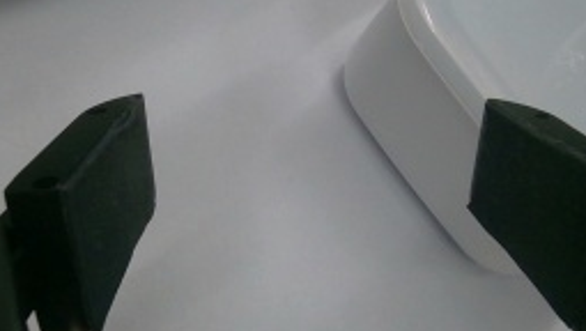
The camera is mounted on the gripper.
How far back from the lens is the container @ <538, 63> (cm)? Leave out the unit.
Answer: 16.7
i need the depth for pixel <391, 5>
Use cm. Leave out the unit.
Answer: 16.7
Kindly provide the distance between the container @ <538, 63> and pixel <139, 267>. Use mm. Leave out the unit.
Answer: 147
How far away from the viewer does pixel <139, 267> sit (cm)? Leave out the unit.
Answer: 15.7
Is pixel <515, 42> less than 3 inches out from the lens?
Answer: No.
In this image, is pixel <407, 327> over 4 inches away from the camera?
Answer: Yes.
